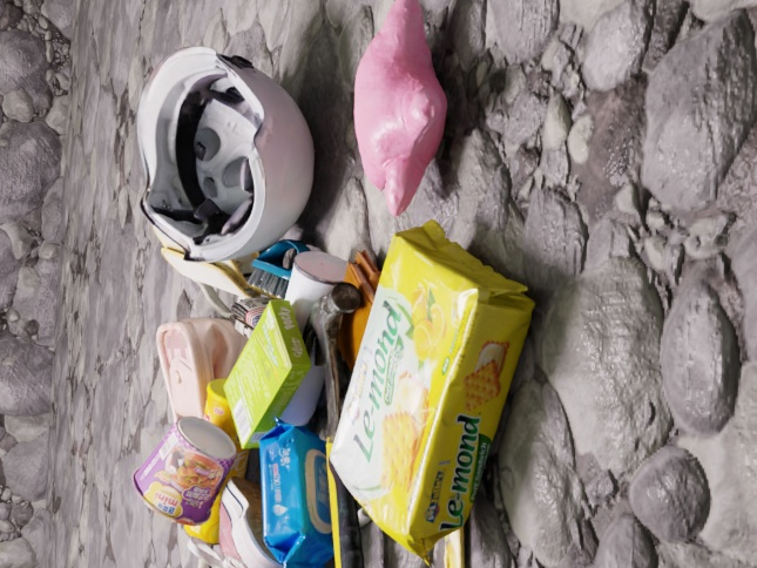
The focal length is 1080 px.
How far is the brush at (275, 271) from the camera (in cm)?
123.6
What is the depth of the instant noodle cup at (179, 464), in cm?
131.8
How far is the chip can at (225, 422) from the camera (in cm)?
139.9
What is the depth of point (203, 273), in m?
1.387
